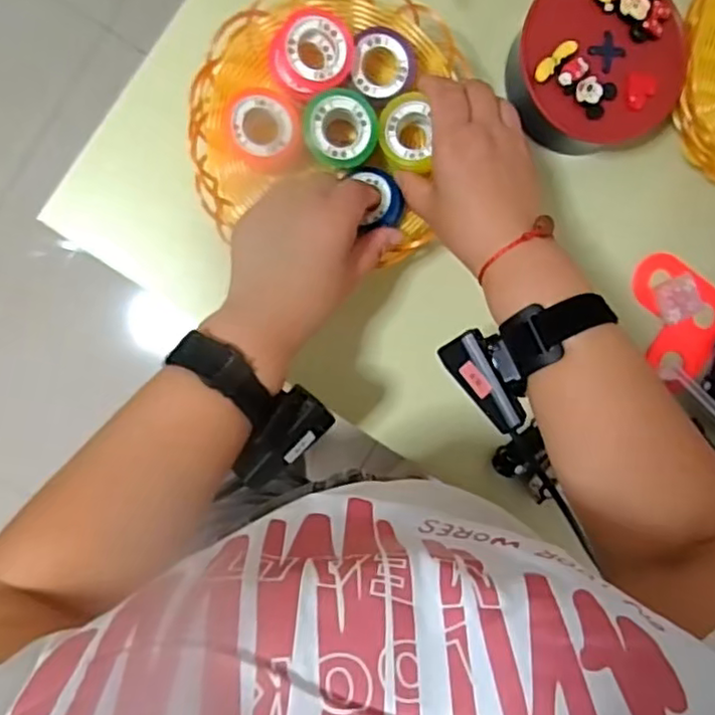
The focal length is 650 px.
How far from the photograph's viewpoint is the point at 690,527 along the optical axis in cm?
30.5

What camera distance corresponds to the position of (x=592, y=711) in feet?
0.605

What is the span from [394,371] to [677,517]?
0.282 meters

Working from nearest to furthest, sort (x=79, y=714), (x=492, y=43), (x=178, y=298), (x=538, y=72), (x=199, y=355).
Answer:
(x=79, y=714), (x=199, y=355), (x=538, y=72), (x=492, y=43), (x=178, y=298)

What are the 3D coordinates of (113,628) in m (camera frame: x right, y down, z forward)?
(-0.079, 0.089, 0.222)

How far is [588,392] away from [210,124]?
1.071 ft

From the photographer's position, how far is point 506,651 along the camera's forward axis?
0.682 ft

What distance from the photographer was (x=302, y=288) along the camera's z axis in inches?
16.24

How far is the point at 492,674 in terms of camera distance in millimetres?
204

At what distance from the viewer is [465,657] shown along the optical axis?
0.211 m

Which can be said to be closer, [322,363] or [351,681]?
[351,681]

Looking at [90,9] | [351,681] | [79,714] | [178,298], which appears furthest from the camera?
[90,9]

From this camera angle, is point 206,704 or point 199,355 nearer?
point 206,704

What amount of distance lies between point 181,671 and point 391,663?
2.55 inches

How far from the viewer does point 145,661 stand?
20.0 centimetres

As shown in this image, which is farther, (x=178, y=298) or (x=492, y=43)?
(x=178, y=298)

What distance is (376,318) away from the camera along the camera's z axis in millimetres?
542

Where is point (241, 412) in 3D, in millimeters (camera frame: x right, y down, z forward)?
(-68, 33, 398)

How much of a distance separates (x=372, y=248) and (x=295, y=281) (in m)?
0.074

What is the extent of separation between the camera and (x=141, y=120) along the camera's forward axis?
0.526 m

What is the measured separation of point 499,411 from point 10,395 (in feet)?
4.126

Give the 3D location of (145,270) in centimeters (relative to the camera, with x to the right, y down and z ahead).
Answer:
(-17.2, -7.2, 56.0)

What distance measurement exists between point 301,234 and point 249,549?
0.214 m
